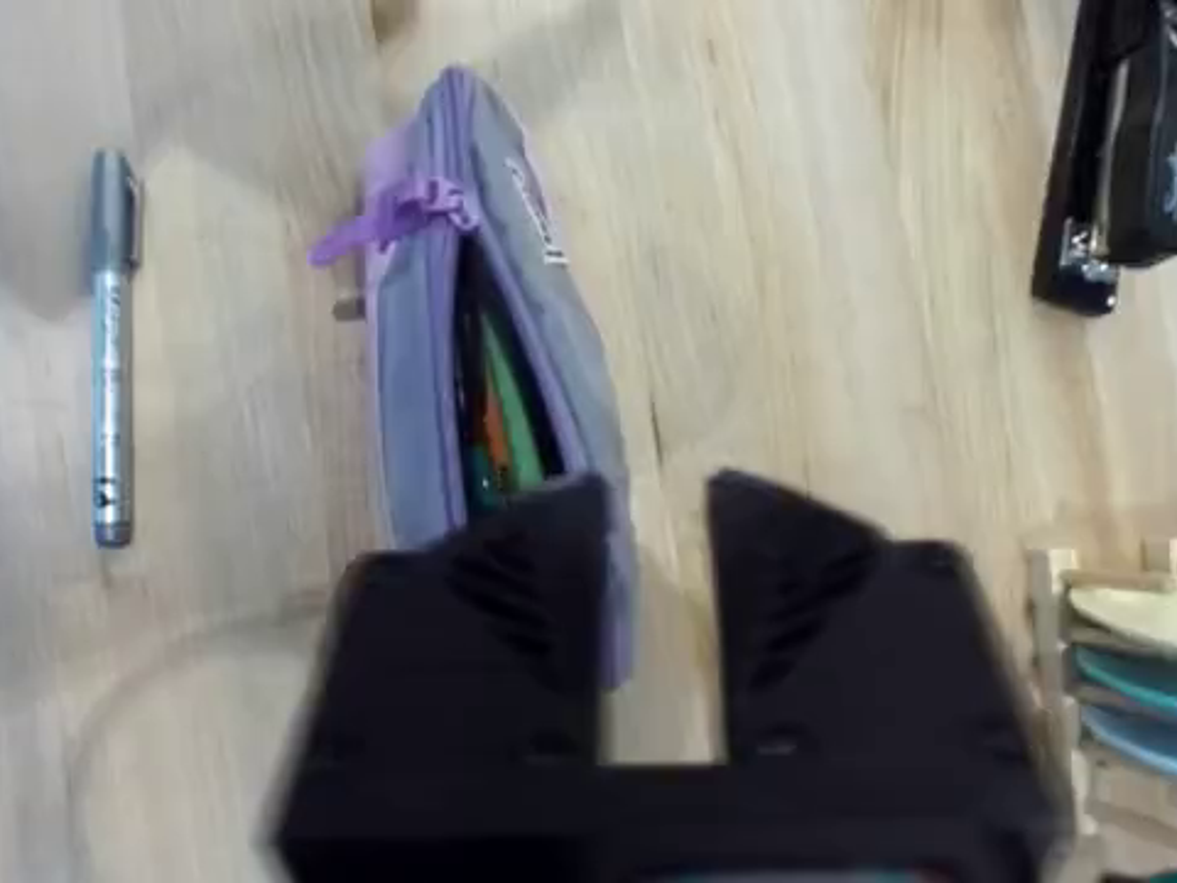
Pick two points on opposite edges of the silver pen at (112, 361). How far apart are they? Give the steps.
Actual size ≈ 14.2 cm
Edge pixels: (112, 150), (112, 545)
Size in pixels = 545 - 150 = 395 px
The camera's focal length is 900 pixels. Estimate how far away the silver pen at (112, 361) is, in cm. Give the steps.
Depth = focal length * actual size / size in pixels = 900 * 14.2 / 395 = 32.4 cm
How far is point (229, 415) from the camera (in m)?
0.335
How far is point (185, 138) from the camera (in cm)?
34.1
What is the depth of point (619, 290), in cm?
38.1
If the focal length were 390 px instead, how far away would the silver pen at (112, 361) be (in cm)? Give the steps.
Depth = focal length * actual size / size in pixels = 390 * 14.2 / 395 = 14.0 cm
